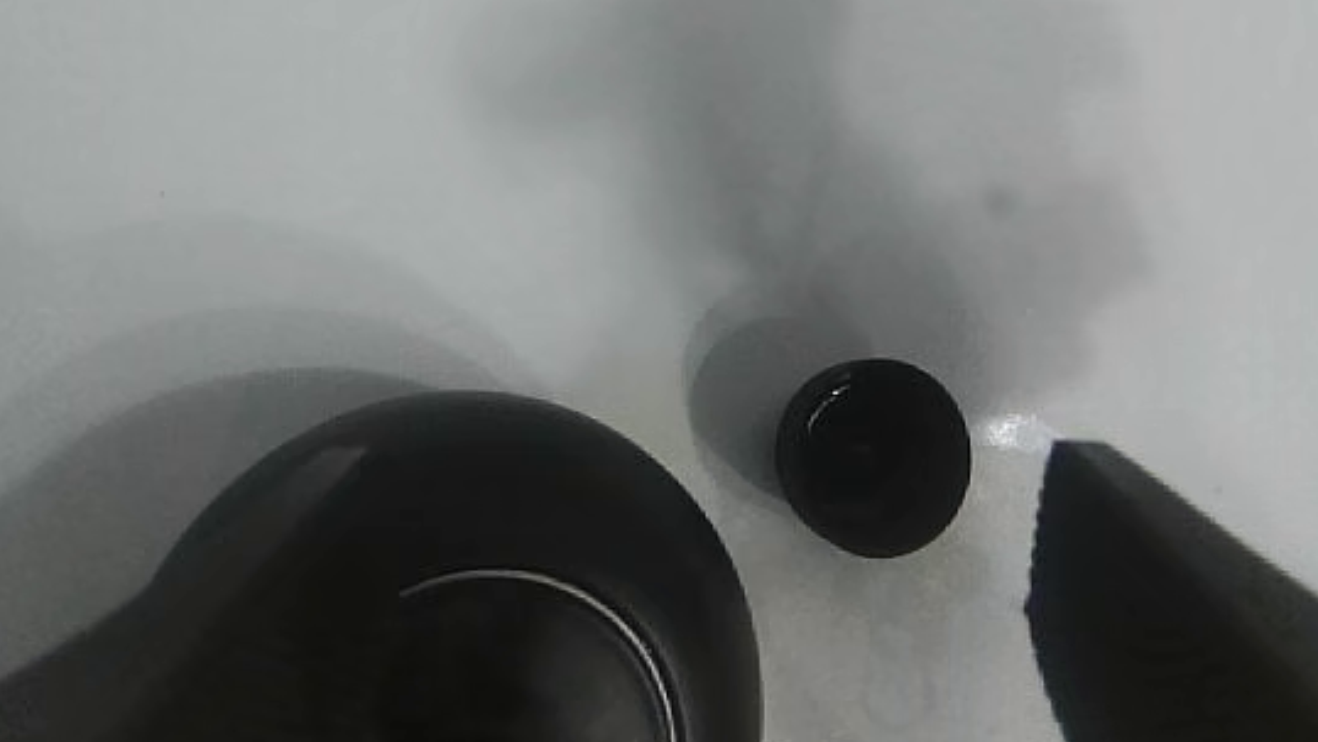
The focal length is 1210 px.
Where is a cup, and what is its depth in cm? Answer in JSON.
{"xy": [875, 456], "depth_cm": 34.9}
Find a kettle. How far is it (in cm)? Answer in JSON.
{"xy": [491, 613], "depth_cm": 24.2}
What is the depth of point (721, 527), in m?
0.355
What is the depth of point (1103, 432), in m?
0.394
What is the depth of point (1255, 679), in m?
0.078
